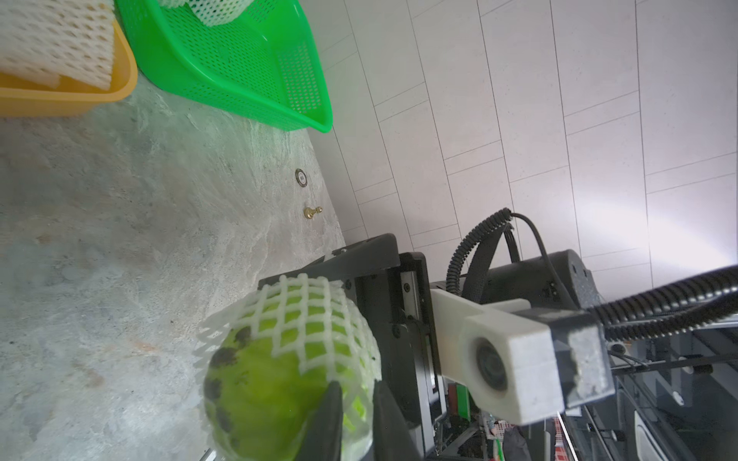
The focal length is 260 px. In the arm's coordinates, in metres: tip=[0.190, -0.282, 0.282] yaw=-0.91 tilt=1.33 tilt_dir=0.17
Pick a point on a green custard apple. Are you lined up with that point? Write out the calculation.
Green custard apple: pixel (260, 391)
Spot straight below the gripper: (51, 401)
Offset right in the picture ≈ -0.021 m (measured parallel to the ground, though from here the point appears right of the landing spot)
Offset up in the picture ≈ -0.001 m
Picture right, in the arm's axes = (cos(yaw), sin(yaw)) = (cos(-0.91), sin(-0.91)) = (0.614, -0.790)
Picture up, in the arm's axes = (-sin(yaw), cos(yaw)) = (0.790, 0.614)
Move = offset right × picture right + offset up × picture up = -0.021 × (0.614, -0.790) + (-0.001) × (0.790, 0.614) = (-0.014, 0.016) m
Goal = tip + move = (0.190, -0.282) + (-0.014, 0.016) = (0.176, -0.266) m
Distance to move = √((-0.014)² + 0.016²) = 0.021 m
Lined up (within 0.02 m)? 0.021 ≥ 0.02, so no
